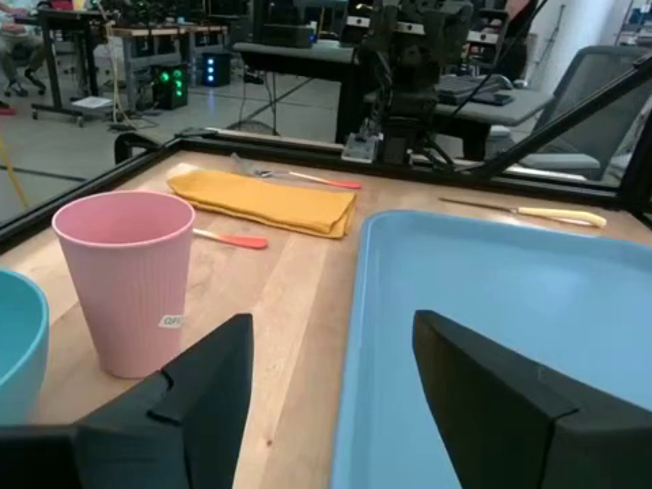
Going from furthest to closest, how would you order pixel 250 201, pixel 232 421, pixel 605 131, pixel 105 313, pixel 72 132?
pixel 72 132, pixel 605 131, pixel 250 201, pixel 105 313, pixel 232 421

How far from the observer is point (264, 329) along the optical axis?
34.6 centimetres

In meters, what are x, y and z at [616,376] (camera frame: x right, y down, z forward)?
(0.215, 0.099, 0.344)

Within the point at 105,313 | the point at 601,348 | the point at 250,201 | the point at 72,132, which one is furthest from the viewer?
the point at 72,132

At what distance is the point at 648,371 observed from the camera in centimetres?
35.5

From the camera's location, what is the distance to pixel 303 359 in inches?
12.68

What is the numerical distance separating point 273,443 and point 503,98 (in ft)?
3.730

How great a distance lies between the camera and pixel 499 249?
0.522 metres

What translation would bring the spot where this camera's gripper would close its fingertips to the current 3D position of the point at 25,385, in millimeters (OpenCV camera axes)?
(-136, 43, 75)

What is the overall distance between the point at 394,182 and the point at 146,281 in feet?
1.702

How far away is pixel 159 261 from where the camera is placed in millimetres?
246

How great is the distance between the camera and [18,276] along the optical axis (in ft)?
0.769

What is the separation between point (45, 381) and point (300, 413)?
16.8 cm

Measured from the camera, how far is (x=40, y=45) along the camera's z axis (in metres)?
3.918

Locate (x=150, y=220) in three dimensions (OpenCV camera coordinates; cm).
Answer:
(-11.9, -1.6, 28.9)

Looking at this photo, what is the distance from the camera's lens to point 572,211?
2.091 ft

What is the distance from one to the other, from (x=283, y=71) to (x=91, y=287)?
1.125 m

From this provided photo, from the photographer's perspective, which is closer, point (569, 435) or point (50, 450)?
point (50, 450)

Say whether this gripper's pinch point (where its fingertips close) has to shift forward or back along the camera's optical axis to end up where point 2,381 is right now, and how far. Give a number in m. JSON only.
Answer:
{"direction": "forward", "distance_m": 0.058}

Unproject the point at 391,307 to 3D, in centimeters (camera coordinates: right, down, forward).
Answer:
(5.7, 5.6, 39.5)

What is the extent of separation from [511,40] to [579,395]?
23.36 inches

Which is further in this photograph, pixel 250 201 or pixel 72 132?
pixel 72 132

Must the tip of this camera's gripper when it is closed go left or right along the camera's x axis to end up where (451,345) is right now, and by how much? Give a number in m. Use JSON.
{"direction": "right", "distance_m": 0.024}

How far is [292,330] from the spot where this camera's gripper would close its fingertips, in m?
0.247

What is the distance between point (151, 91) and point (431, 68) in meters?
4.508

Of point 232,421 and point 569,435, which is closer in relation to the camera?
point 569,435

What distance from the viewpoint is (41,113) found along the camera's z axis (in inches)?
157.04
